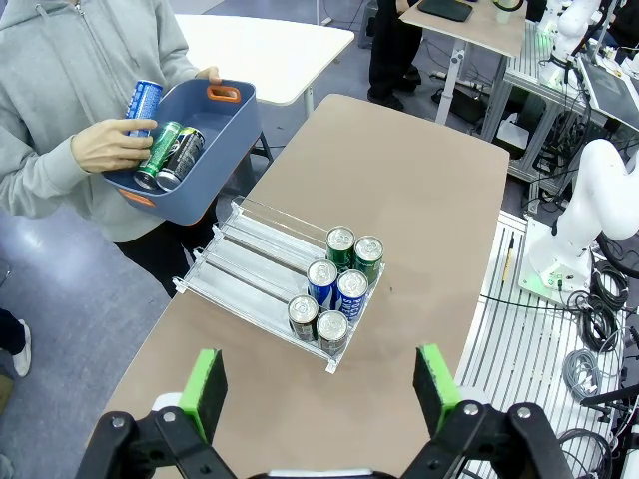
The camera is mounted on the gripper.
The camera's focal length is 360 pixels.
From the camera, how far is pixel (365, 24) (m)? Round it.
Answer:
2.8
Depth check: is the table at (430, 200) in front of pixel (24, 225) from the camera's point of view? Yes or no?
Answer:
Yes
distance from camera to pixel (69, 210) (m)? Round it.
Answer:
2.0
